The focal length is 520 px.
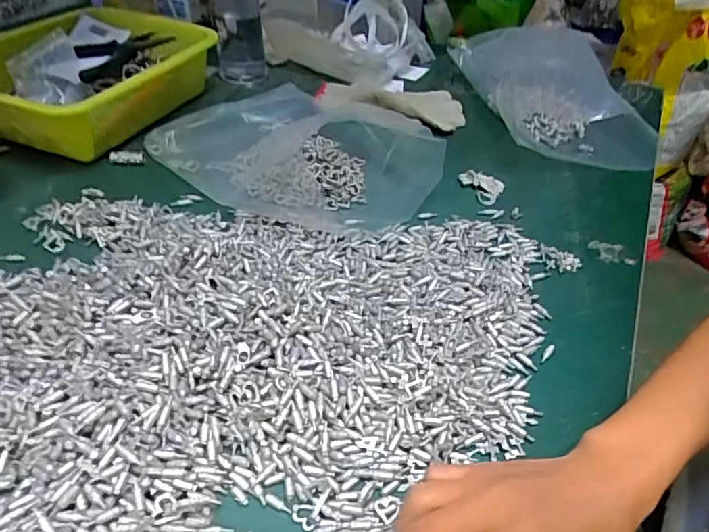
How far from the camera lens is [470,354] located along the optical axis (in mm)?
373

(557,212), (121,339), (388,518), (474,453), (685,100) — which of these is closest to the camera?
(388,518)

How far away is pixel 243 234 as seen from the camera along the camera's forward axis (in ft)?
1.63

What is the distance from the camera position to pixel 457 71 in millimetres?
818

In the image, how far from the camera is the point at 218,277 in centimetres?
42.0

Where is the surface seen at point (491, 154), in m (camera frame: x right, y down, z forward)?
(0.162, -0.130, 0.609)

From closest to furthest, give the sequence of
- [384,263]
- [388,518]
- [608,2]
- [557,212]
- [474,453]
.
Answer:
[388,518] → [474,453] → [384,263] → [557,212] → [608,2]

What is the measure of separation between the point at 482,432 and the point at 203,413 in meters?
0.18

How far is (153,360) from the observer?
0.36m

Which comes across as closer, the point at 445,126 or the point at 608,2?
the point at 445,126

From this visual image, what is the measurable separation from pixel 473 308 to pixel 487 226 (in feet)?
0.45

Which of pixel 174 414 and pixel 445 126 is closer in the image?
pixel 174 414

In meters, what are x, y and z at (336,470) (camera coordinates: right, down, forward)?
(-0.011, 0.124, 0.311)

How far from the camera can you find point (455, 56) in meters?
0.80

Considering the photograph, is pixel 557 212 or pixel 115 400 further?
pixel 557 212

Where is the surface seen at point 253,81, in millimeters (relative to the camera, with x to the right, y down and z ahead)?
(-143, -266, 806)

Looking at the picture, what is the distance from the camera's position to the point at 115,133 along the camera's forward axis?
0.62 metres

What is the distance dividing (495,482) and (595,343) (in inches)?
7.97

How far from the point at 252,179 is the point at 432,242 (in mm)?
210

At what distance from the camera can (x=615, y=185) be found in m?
0.58

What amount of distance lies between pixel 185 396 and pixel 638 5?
1575 mm

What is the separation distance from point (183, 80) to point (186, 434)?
0.55 meters

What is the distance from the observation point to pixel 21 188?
0.57m
